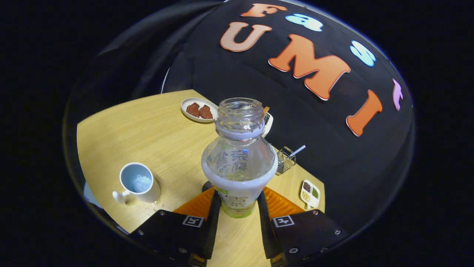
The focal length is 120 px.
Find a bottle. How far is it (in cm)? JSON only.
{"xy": [239, 162], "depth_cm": 7.8}
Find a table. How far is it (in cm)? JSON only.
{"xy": [148, 129], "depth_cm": 34.7}
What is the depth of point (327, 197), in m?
0.59
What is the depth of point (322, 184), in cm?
55.1
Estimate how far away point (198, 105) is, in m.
0.60
